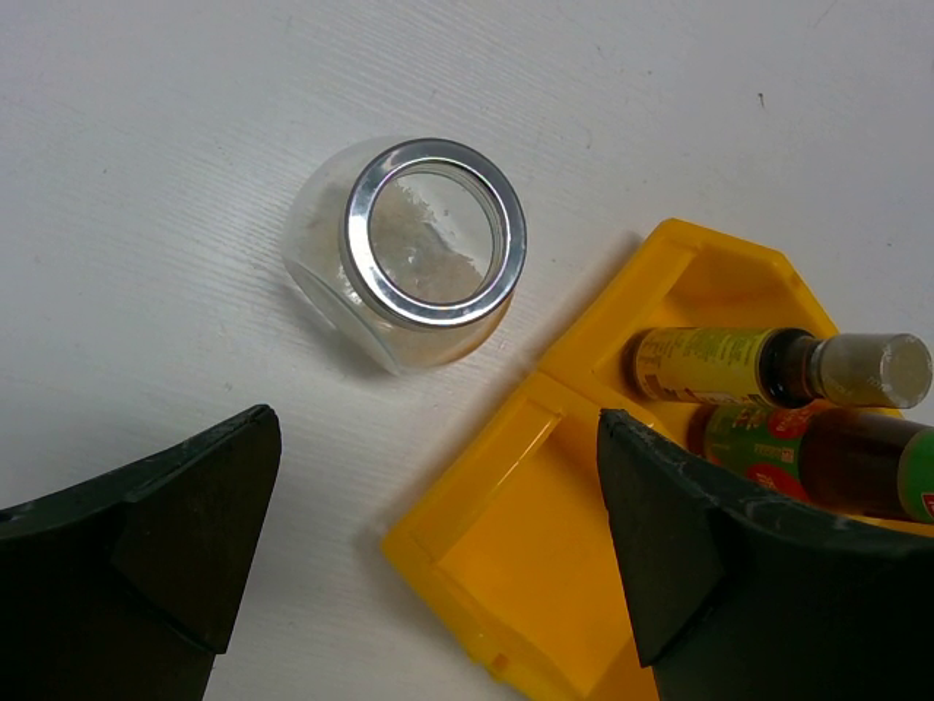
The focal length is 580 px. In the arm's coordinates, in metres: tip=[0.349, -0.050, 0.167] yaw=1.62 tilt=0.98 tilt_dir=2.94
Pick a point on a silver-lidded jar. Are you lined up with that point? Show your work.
Silver-lidded jar: at (432, 230)
Where the gripper would land if it went straight down: (342, 402)
Offset right in the picture ≈ 0.015 m
Offset up in the picture ≈ 0.064 m
Picture right, in the arm's axes = (cos(yaw), sin(yaw)) = (cos(1.62), sin(1.62)) = (-0.049, 0.999)
Picture up, in the arm's axes = (-sin(yaw), cos(yaw)) = (-0.999, -0.049)
Move = offset right × picture right + offset up × picture up = 0.015 × (-0.049, 0.999) + 0.064 × (-0.999, -0.049) = (-0.065, 0.012) m
Goal = tip + move = (0.349, -0.050) + (-0.065, 0.012) = (0.284, -0.038) m
Length of the move = √((-0.065)² + 0.012²) = 0.066 m
Lined up (within 0.02 m)? 0.066 ≥ 0.02, so no
